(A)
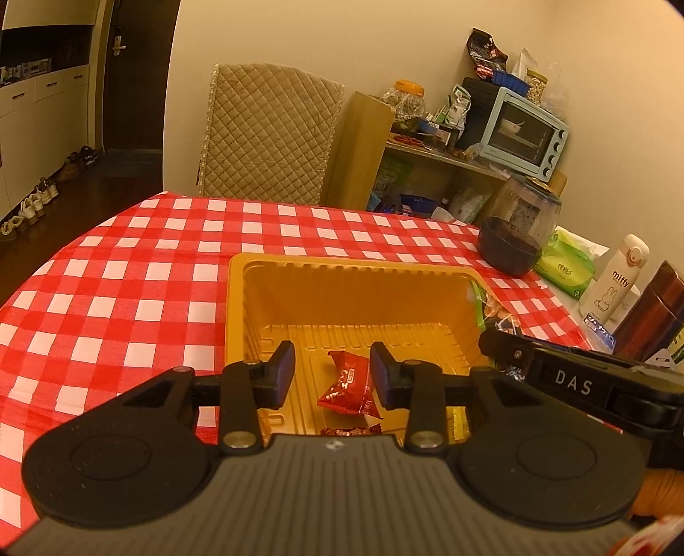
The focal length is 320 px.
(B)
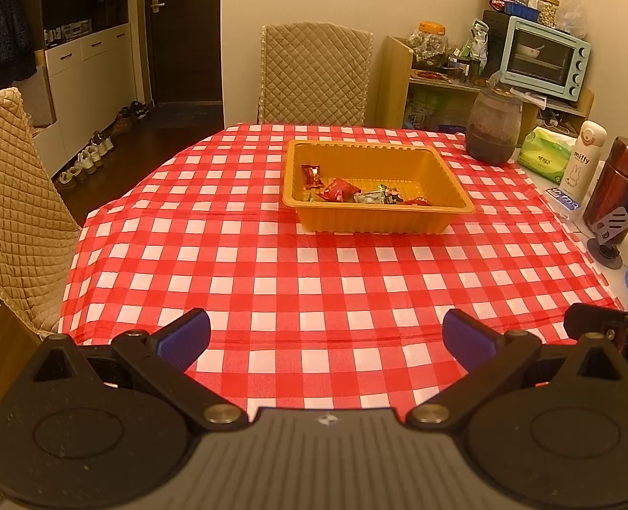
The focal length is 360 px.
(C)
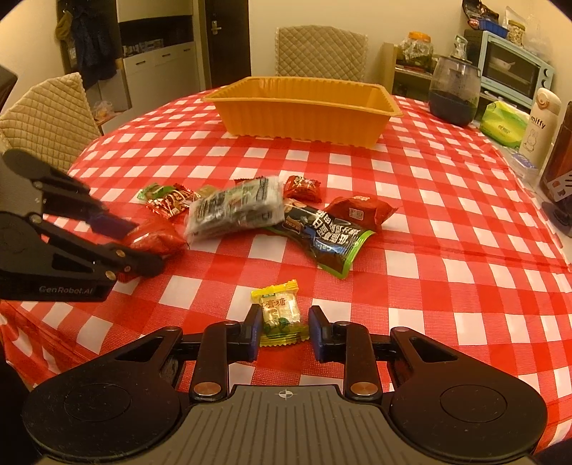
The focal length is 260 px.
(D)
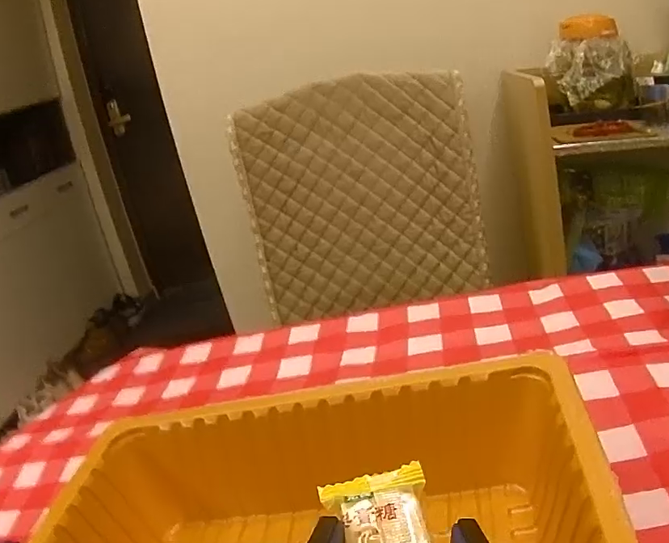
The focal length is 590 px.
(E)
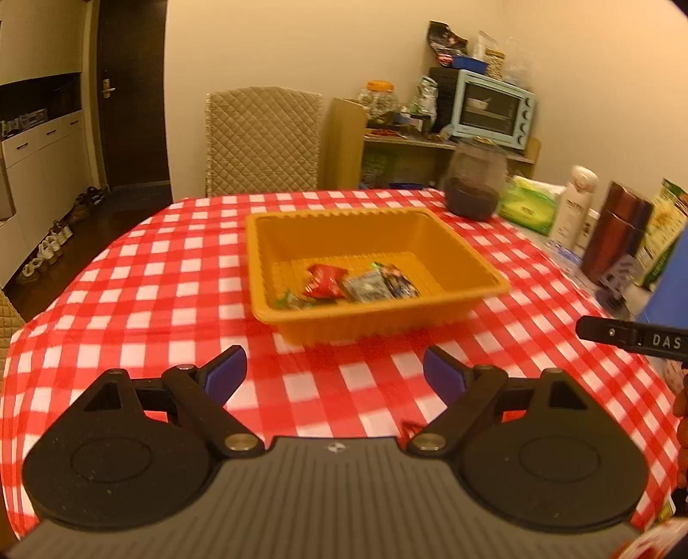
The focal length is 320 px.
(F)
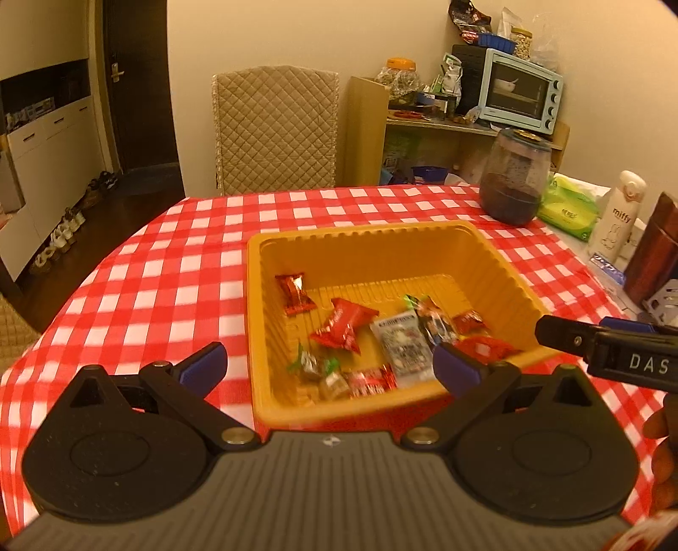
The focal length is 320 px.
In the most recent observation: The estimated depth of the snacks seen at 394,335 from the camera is 291 millimetres.
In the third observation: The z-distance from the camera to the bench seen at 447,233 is 234 millimetres.
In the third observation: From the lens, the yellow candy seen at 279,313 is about 145 millimetres away.
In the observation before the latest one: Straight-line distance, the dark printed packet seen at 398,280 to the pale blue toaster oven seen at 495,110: 1266 millimetres.
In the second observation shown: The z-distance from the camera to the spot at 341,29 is 1169 millimetres.
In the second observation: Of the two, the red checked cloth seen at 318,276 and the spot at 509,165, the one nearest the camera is the red checked cloth seen at 318,276.
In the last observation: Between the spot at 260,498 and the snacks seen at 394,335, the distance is 261 millimetres.
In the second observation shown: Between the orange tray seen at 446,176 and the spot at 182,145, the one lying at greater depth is the spot at 182,145.
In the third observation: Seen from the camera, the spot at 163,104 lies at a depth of 2261 millimetres.
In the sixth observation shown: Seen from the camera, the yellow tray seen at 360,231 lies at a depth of 351 millimetres.
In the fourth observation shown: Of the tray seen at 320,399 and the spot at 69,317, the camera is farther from the spot at 69,317.
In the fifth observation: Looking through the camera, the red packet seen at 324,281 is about 368 millimetres away.
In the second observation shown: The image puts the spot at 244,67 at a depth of 1441 millimetres.
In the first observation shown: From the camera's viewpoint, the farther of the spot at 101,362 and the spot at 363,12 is the spot at 363,12.
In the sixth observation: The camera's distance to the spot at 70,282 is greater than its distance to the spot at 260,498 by 1373 millimetres.
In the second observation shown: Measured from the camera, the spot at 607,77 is 968 millimetres away.
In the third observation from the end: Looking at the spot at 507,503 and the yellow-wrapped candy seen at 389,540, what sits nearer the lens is the yellow-wrapped candy seen at 389,540.
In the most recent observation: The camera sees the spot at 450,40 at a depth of 1070 millimetres.
